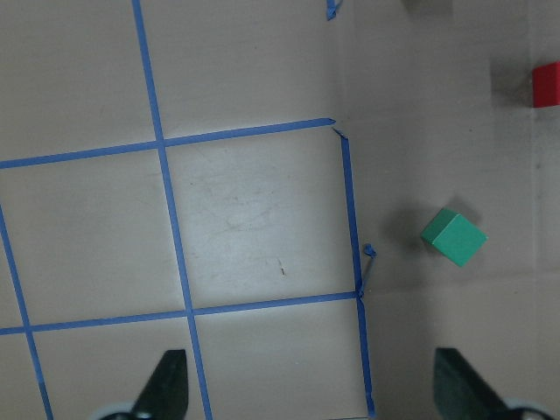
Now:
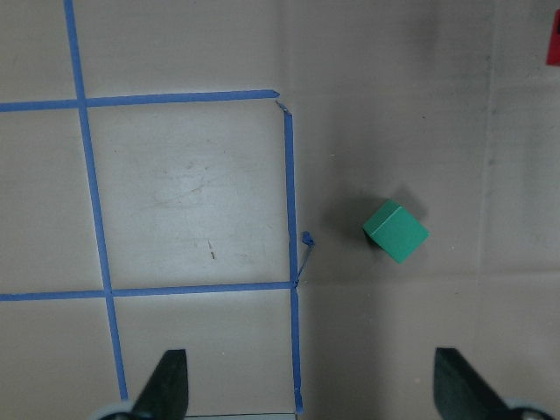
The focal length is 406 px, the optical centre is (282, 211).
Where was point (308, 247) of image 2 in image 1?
[371, 258]
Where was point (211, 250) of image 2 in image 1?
[281, 267]
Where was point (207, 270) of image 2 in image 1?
[278, 286]
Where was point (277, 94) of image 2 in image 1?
[333, 121]
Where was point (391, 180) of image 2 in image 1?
[444, 190]
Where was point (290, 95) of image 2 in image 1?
[346, 121]
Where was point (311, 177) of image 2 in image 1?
[369, 193]
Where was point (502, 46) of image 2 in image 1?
[539, 59]
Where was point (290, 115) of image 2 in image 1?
[347, 139]
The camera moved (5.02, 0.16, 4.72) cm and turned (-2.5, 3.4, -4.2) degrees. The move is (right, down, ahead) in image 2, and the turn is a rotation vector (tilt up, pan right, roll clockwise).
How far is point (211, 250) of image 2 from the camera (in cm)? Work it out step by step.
Match in image 1: (281, 267)
Lens distortion: small
With the camera's turn undone = (281, 267) rotated by (2.5, -3.4, 4.2) degrees = (254, 248)
Shift in x = 254 - 211 = 43 px
Pixels from centre = 254 - 282 = -28 px
Depth = (focal length × move right - pixels from centre × move ahead) / shift = (406 × 5.02 - (-28) × 4.72) / 43 = (2038.12 - (-132.16)) / 43 = 2170.28 / 43 = 50.5 cm
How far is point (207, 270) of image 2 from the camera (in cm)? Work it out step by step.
Match in image 1: (278, 286)
Lens distortion: small
With the camera's turn undone = (278, 286) rotated by (2.5, -3.4, 4.2) degrees = (249, 267)
Shift in x = 249 - 207 = 42 px
Pixels from centre = 249 - 282 = -33 px
Depth = (focal length × move right - pixels from centre × move ahead) / shift = (406 × 5.02 - (-33) × 4.72) / 42 = (2038.12 - (-155.76)) / 42 = 2193.88 / 42 = 52.2 cm
